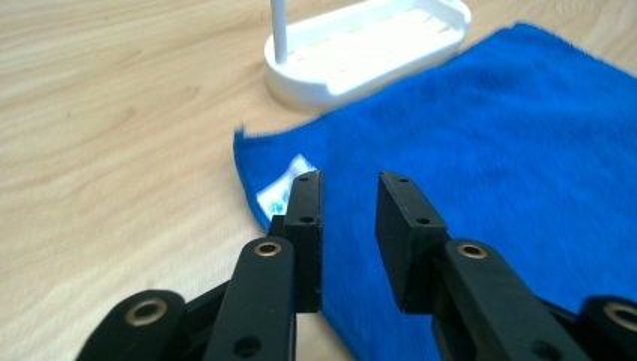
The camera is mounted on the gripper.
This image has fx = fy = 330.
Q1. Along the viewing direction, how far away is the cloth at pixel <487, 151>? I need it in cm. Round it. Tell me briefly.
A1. About 19 cm.

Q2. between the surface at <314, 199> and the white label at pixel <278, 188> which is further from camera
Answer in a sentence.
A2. The white label at pixel <278, 188> lies farther out.

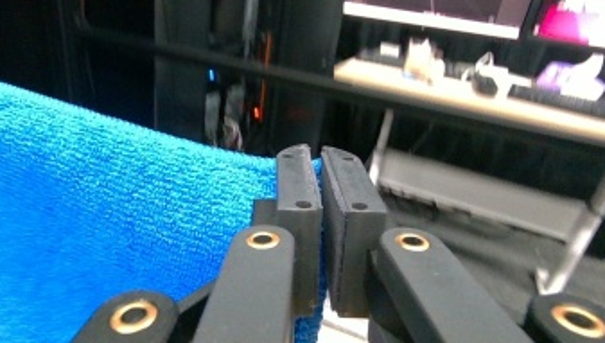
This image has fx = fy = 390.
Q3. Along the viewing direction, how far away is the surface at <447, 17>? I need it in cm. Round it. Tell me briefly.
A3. About 131 cm.

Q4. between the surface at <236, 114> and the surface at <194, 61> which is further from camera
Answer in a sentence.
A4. The surface at <236, 114> lies farther out.

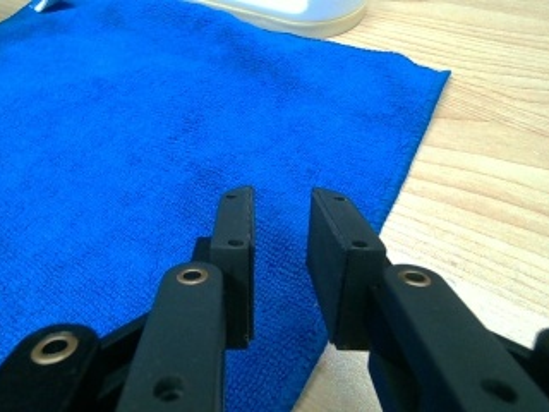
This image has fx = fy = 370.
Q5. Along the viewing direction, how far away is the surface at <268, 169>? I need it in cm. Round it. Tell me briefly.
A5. About 16 cm.

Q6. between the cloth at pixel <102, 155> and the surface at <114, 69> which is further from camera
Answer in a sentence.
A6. The surface at <114, 69> lies farther out.

